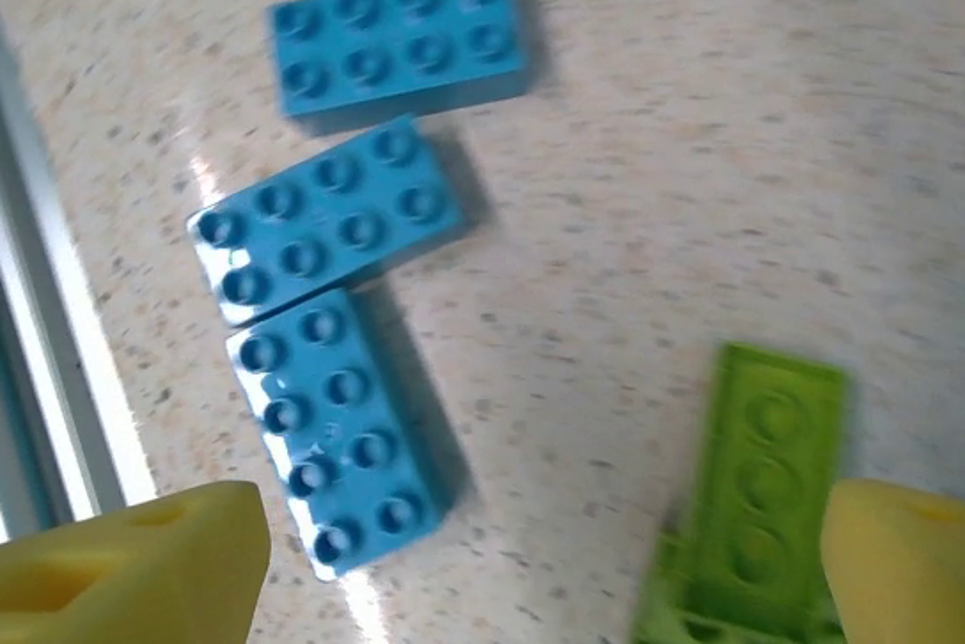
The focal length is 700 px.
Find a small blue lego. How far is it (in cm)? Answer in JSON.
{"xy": [430, 41], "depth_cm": 17.8}
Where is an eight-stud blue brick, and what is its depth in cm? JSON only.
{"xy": [366, 494], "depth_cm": 16.5}
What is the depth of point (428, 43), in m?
0.18
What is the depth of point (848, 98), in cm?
19.1
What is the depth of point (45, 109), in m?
0.20
